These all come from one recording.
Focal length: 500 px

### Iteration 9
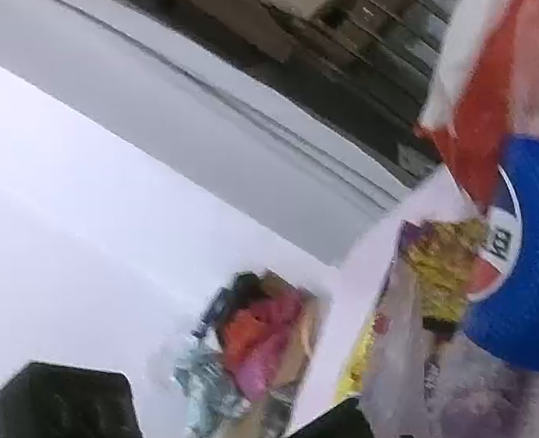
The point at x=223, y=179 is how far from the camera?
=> 1.39 m
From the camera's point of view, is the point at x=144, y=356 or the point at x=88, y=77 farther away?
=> the point at x=144, y=356
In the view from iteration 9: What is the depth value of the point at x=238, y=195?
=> 1.38 m

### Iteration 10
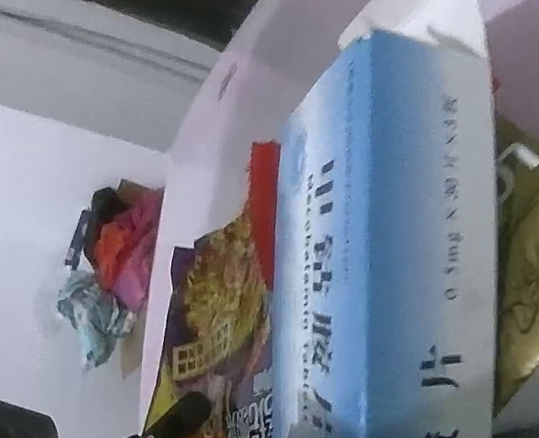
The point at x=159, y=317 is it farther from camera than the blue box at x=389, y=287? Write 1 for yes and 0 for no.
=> 1
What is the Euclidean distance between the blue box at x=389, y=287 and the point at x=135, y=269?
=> 1.28 m
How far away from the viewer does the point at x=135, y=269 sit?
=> 1.31 m
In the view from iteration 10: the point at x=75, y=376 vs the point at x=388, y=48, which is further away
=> the point at x=75, y=376
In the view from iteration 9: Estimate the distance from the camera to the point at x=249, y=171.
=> 1.44 m
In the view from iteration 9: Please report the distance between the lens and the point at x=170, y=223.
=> 1.48 m
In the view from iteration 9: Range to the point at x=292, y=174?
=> 1.50 m
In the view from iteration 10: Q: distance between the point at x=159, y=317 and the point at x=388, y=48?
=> 0.44 m
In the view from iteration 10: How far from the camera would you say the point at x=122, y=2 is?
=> 1.36 m
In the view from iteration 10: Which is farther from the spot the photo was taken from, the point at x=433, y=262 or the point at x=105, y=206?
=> the point at x=105, y=206
